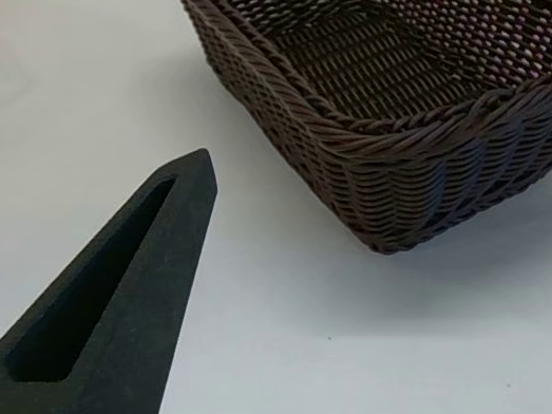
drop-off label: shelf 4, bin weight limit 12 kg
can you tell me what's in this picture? a dark brown woven basket sits on a pale surface, with a black gripper finger reaching in from the lower left.
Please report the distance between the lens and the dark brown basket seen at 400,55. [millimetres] 506mm.
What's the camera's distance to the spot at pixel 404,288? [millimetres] 346mm.
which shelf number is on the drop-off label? the label says shelf 4.
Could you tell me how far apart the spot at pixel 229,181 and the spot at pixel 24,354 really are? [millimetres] 350mm.
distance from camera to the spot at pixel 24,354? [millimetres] 88mm.
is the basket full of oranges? no, the part of the basket in view looks empty.
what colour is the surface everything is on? white or light grey
